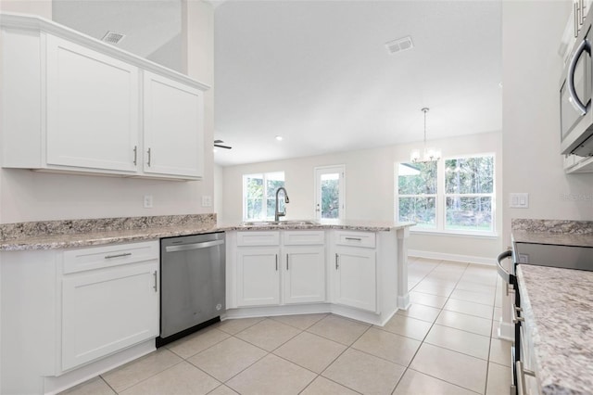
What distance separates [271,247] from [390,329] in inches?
51.5

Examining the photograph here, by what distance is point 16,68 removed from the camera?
168 cm

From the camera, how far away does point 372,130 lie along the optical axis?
17.2 ft

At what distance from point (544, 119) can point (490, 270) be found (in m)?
3.19

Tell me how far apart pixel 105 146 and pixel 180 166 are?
0.59 m

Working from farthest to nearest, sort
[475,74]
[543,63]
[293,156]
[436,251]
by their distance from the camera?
[293,156], [436,251], [475,74], [543,63]

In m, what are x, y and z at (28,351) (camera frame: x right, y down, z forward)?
(-1.57, 0.90, 1.56)

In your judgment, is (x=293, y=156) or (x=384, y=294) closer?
(x=384, y=294)

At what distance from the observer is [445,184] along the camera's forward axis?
525cm

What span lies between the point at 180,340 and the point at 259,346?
0.67 metres

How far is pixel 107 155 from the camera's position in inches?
79.5

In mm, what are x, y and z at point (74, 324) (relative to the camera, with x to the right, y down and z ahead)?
(-1361, 776, 1633)

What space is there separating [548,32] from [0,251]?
3977 millimetres

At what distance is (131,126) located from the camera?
6.99 feet

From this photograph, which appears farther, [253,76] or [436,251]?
[436,251]

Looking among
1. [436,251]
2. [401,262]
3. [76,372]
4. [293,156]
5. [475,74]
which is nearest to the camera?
[76,372]

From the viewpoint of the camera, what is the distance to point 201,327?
2.36 meters

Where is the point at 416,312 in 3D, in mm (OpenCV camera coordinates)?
(1237, 1180, 2744)

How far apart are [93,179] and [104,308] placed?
1.03 metres

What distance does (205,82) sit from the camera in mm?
2805

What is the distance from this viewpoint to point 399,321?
8.32ft

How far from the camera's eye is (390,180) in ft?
19.1

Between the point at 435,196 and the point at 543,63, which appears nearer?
the point at 543,63
